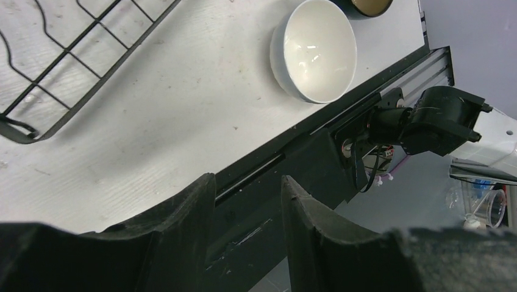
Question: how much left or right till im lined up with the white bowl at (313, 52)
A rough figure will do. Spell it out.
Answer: Eight centimetres right

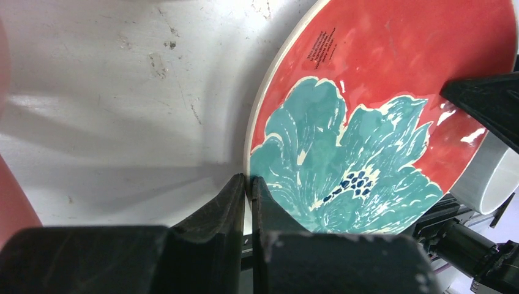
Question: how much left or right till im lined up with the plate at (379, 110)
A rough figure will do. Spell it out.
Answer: Nine centimetres right

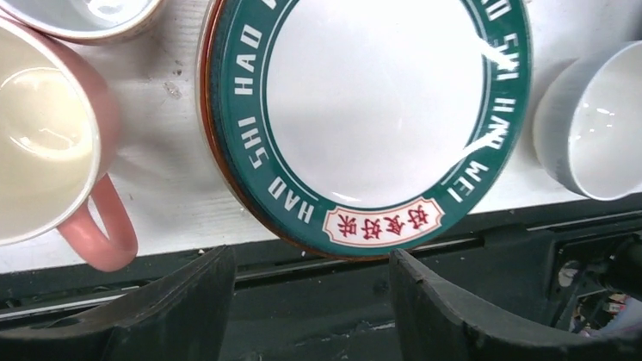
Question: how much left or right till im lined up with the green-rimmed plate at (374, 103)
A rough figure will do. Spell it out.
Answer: Four centimetres right

